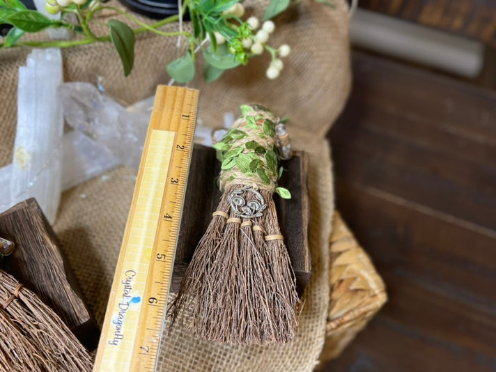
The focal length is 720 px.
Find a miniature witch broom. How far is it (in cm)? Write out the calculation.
Position in the image: (242, 244)
Edges: (232, 342), (259, 106)
Size in the image = √((259 − 232)² + (342 − 106)²) = 238 px
Physical size ≈ 14.3 cm
Distance from the camera = focal length × physical size / size in the image = 720 × 14.3 / 238 = 43.3 cm
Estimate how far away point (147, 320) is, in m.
0.399
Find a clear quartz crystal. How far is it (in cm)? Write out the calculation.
Position in the image: (39, 133)
Edges: (42, 49), (49, 221)
Size in the image = √((49 − 42)² + (221 − 49)²) = 172 px
Physical size ≈ 12.7 cm
Distance from the camera = focal length × physical size / size in the image = 720 × 12.7 / 172 = 53.2 cm
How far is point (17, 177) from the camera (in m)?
0.533
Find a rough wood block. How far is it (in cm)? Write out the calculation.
Position in the image: (211, 197)
Edges: (184, 208), (308, 217)
Size in the image = √((308 − 184)² + (217 − 208)²) = 124 px
Physical size ≈ 8.2 cm
Distance from the camera = focal length × physical size / size in the image = 720 × 8.2 / 124 = 47.6 cm
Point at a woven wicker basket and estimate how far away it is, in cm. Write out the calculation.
Position in the image: (349, 290)
Edges: (335, 357), (339, 214)
Size in the image = √((339 − 335)² + (357 − 214)²) = 143 px
Physical size ≈ 10.5 cm
Distance from the camera = focal length × physical size / size in the image = 720 × 10.5 / 143 = 52.9 cm
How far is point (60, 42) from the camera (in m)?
0.527
